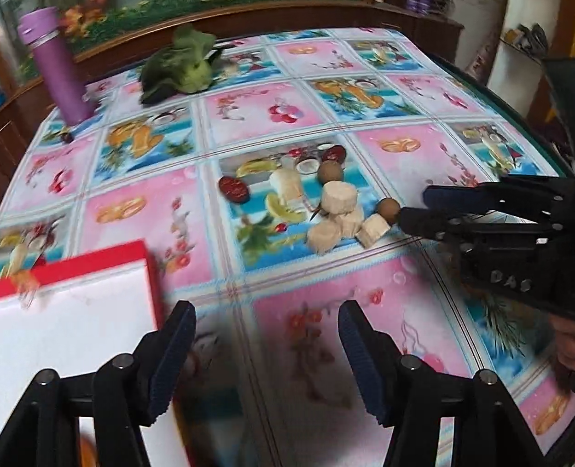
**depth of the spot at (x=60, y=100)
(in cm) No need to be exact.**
30cm

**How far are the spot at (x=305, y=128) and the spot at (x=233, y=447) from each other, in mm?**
291mm

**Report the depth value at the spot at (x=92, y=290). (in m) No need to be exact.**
0.17m

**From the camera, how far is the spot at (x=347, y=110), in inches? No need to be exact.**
12in

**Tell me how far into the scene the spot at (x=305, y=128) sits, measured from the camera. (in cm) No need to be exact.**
29cm

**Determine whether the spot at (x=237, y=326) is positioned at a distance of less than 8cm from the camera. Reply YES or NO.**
NO

